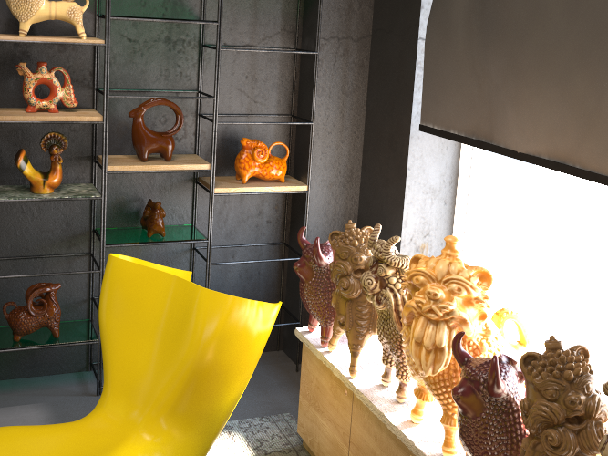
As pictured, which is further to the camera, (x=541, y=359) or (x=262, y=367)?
(x=262, y=367)

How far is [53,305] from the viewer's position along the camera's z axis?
3645 millimetres

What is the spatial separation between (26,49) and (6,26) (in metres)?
0.13

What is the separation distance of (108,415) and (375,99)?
6.51 ft

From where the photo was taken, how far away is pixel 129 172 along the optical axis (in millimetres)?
3545

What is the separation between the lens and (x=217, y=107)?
363 centimetres

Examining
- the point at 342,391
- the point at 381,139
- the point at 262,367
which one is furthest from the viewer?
the point at 262,367

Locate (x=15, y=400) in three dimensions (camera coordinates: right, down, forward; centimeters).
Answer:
(-130, 77, 367)

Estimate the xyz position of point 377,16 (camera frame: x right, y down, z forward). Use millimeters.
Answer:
(361, -1028, 3870)

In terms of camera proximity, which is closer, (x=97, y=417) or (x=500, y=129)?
(x=97, y=417)

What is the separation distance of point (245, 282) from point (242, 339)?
1.54m

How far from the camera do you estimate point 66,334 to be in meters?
3.74

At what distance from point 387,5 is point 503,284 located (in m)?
1.79

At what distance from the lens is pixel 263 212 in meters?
4.16

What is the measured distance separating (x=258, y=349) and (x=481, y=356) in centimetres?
81

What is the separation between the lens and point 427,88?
3512 mm

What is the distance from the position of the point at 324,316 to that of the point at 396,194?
0.91 m

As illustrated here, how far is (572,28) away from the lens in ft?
8.75

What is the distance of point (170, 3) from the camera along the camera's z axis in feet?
12.1

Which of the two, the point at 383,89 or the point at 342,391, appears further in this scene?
the point at 383,89

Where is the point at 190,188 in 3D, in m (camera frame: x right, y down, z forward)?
(-0.56, -0.20, 3.97)

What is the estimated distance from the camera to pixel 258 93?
13.0ft

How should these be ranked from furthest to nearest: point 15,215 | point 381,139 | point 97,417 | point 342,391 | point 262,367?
point 262,367 > point 381,139 > point 15,215 > point 342,391 > point 97,417
